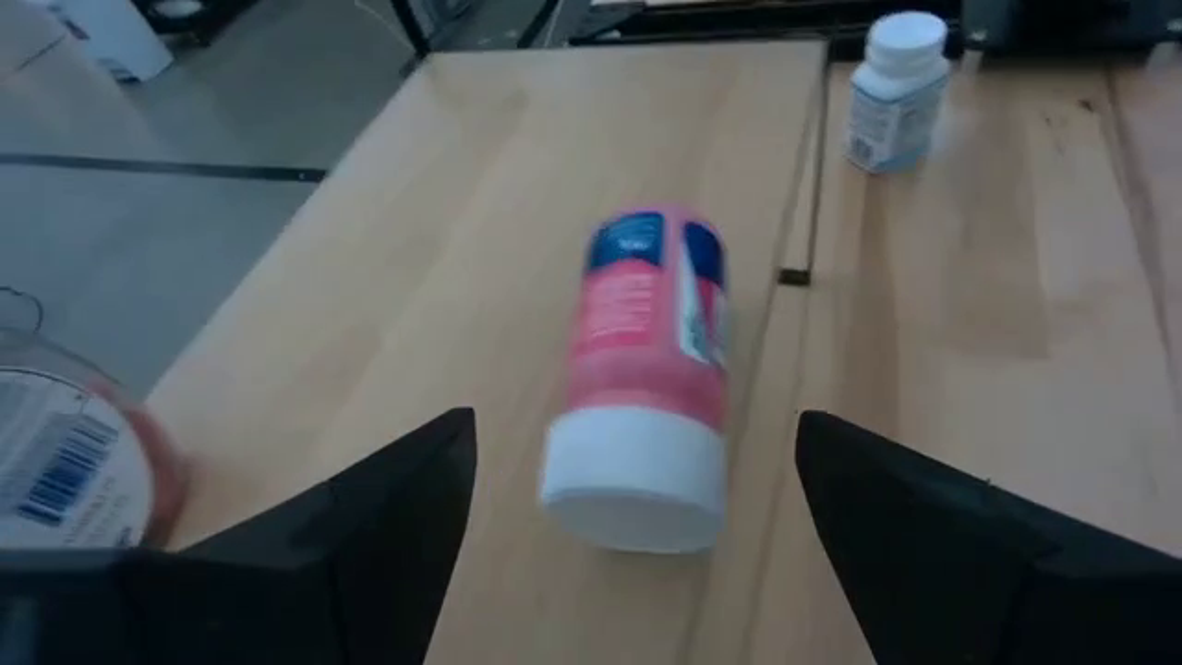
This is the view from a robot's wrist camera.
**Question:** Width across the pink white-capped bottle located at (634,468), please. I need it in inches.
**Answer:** 1.3 inches

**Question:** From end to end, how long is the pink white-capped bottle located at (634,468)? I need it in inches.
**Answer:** 3.1 inches

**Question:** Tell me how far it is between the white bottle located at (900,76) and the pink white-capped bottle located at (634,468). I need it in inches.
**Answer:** 13.4 inches

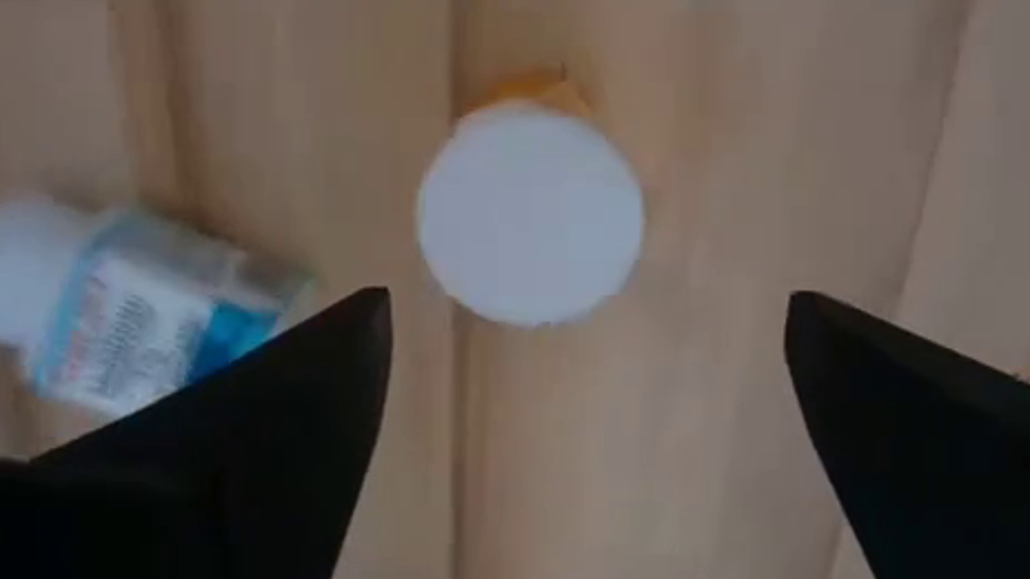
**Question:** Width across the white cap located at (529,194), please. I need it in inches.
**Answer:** 1.7 inches

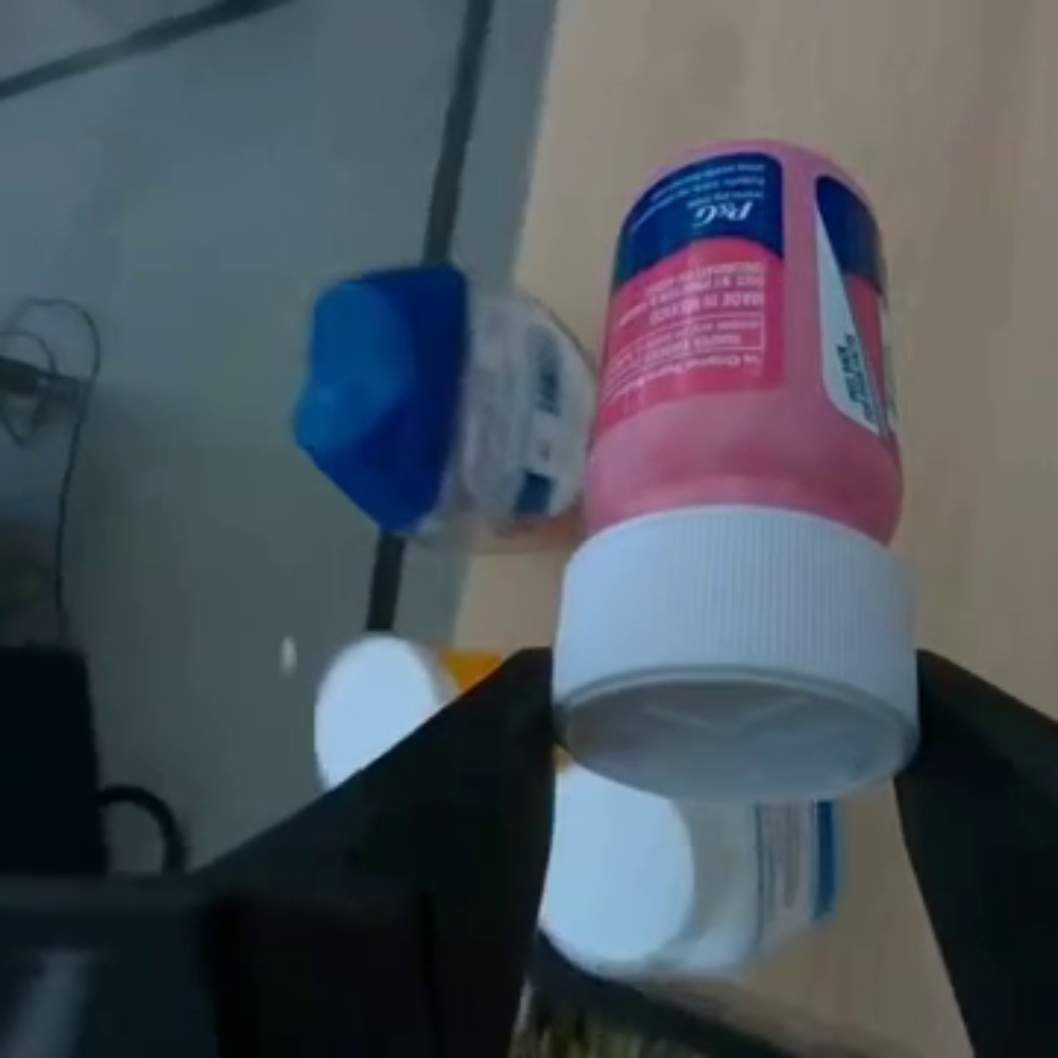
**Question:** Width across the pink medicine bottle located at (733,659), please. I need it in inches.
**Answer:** 1.3 inches

